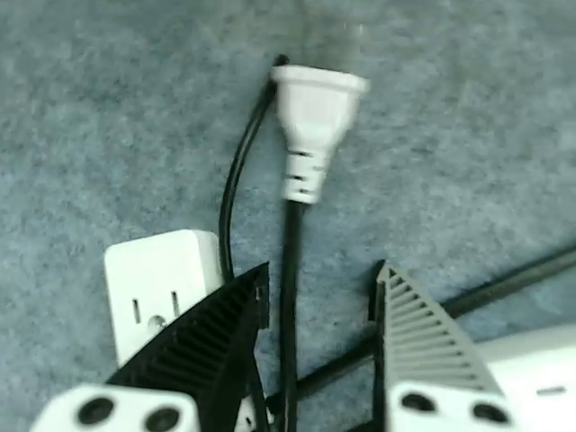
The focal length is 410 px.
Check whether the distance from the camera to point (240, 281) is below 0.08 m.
no
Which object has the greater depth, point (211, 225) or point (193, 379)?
point (211, 225)
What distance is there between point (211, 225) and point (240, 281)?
about 0.059 m
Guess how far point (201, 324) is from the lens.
about 0.101 m
